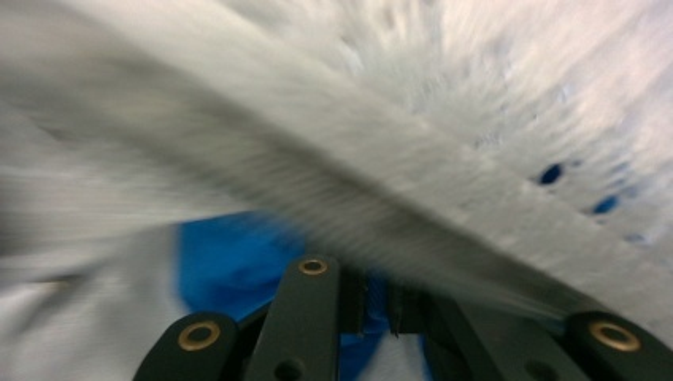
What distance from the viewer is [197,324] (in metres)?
0.07

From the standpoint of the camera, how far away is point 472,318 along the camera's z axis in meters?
0.07

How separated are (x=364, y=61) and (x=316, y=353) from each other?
0.13 meters

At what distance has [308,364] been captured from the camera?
0.05 metres

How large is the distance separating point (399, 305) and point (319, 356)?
3.9 cm

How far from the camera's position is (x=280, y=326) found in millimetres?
62

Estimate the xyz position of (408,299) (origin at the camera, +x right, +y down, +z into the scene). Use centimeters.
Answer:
(1.9, 2.8, 8.9)

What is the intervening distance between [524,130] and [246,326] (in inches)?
4.76

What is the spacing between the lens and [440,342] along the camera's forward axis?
3.09 inches

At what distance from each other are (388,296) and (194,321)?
0.161 ft

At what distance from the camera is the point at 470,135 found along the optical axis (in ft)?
0.44

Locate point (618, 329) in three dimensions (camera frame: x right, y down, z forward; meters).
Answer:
(0.052, 0.026, 0.063)

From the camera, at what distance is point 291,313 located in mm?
66

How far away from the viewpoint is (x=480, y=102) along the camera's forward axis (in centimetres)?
14.1

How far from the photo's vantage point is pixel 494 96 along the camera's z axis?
5.57 inches

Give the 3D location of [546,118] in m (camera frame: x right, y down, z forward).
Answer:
(0.082, -0.028, 0.134)
